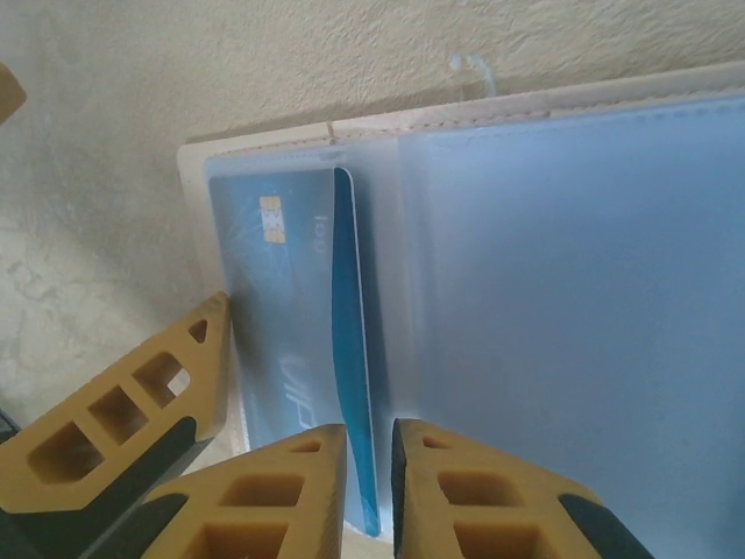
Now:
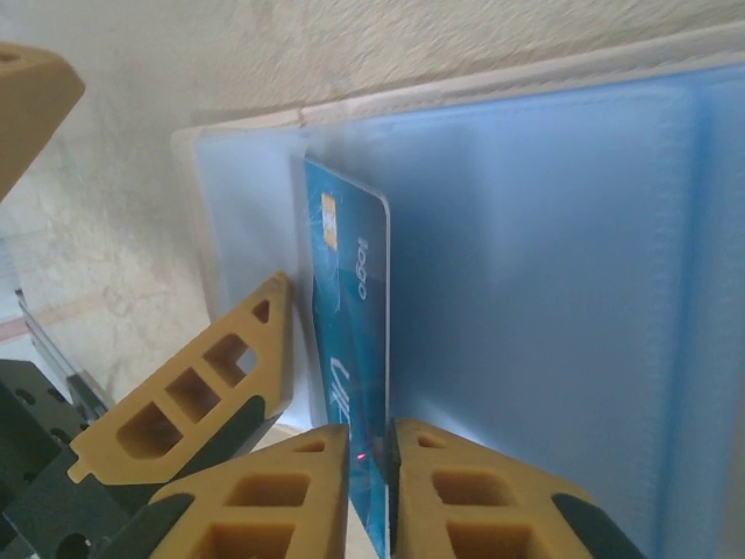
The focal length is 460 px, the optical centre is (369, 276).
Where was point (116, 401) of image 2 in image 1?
[11, 395]
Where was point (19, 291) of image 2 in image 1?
out of view
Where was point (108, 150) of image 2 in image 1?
[49, 92]
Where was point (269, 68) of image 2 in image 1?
[358, 26]
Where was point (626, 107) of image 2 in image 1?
out of view
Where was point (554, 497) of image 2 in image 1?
on the gripper
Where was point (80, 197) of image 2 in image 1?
out of view
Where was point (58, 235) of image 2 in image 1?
out of view
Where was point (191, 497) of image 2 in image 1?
on the gripper
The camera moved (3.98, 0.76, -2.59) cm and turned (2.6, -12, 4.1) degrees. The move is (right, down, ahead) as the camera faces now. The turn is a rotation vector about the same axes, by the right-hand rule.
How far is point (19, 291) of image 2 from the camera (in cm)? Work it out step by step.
In image 1: out of view, so can't triangulate
Estimated depth: about 59.7 cm
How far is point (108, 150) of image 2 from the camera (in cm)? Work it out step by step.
In image 1: (49, 92)
Lens distortion: small
With the camera's turn undone = (49, 92) rotated by (-2.6, 12, -4.1) degrees = (169, 152)
Shift in x = 169 - 108 = 61 px
Pixels from centre = 169 - 369 = -200 px
Depth = (focal length * move right - pixels from centre * move ahead) / shift = (460 * 3.98 - (-200) * (-2.59)) / 61 = (1830.8 - 518) / 61 = 1312.8 / 61 = 21.5 cm
